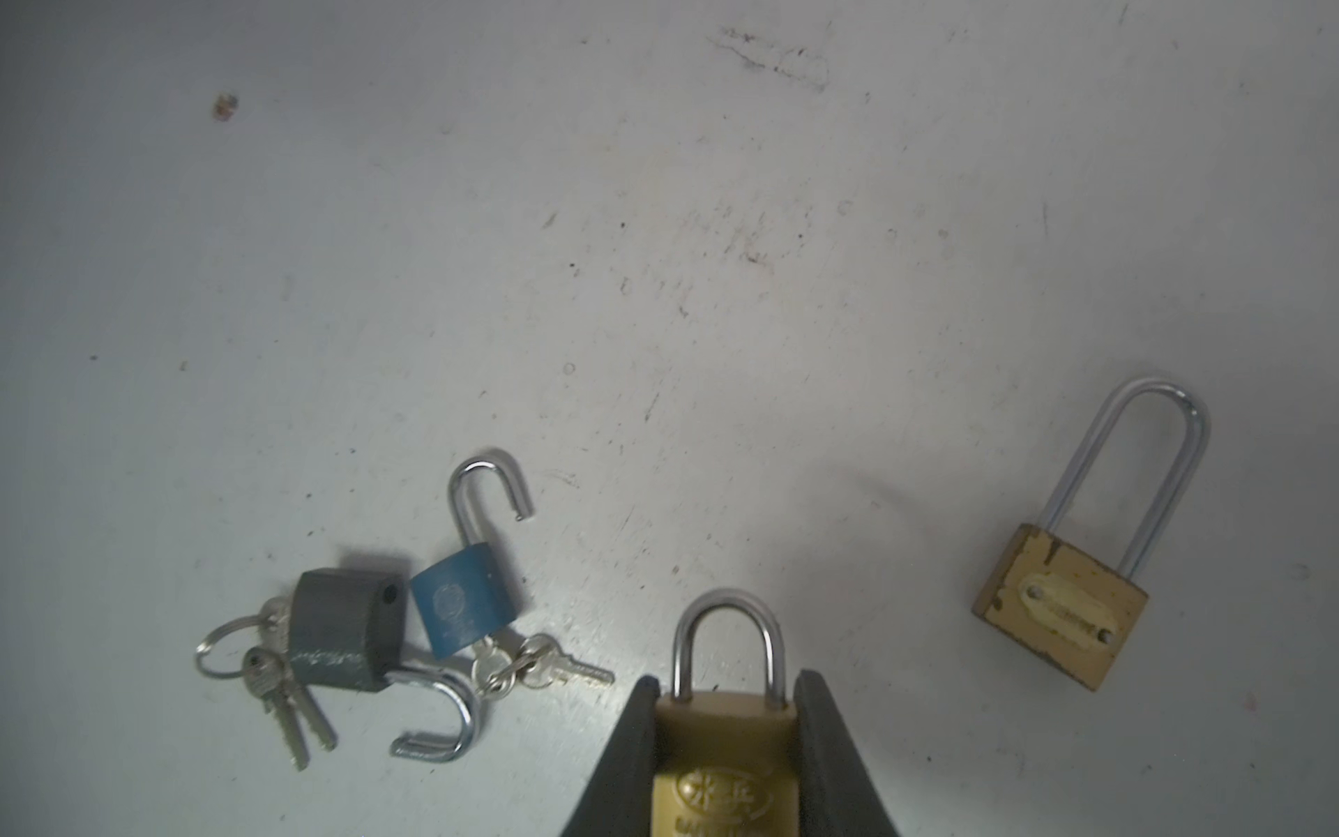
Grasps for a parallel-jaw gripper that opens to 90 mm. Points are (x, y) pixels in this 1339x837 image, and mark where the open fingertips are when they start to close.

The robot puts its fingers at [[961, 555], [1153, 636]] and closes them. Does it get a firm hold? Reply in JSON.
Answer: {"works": true}

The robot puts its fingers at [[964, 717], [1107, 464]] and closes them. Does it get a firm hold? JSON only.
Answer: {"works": true}

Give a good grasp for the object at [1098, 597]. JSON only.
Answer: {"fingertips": [[957, 541], [1159, 670]]}

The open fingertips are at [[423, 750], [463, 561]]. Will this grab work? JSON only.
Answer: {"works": false, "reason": "slips"}

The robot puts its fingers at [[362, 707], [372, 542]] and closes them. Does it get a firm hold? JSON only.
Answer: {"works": true}

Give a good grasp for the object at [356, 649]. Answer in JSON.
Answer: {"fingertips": [[379, 721], [400, 533]]}

